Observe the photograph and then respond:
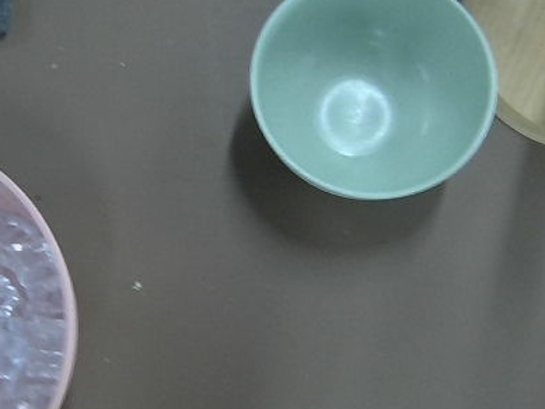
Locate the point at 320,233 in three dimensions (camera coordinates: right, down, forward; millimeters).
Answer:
(29, 18, 406)

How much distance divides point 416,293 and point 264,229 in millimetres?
100

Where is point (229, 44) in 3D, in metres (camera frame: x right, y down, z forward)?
(-0.029, -0.105, 0.432)

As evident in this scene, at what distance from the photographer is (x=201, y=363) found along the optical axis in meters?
0.387

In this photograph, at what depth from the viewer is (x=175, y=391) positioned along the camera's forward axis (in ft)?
1.256

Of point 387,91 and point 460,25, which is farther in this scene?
point 387,91

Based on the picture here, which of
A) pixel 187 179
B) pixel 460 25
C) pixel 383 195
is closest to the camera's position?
pixel 383 195

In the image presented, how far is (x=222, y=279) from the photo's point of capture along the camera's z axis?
39.8 cm

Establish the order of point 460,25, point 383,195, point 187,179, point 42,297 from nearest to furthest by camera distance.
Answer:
point 42,297, point 383,195, point 460,25, point 187,179

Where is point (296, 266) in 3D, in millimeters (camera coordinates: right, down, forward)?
(15, 39, 401)

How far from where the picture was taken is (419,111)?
0.406 meters

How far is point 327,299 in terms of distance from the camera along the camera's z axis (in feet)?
1.305

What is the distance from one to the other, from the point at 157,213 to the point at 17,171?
9.6 cm

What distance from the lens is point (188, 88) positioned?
42.5 centimetres

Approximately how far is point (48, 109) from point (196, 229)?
12.7 cm

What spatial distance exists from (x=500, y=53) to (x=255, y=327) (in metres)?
0.228

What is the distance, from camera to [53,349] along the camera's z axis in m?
0.314

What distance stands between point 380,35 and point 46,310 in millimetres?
254

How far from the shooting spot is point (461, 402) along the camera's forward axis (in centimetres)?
38.7

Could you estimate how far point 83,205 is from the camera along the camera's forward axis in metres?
0.406

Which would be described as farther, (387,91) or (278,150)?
(387,91)

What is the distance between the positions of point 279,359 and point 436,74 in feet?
0.635

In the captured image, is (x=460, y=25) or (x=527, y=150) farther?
(x=527, y=150)
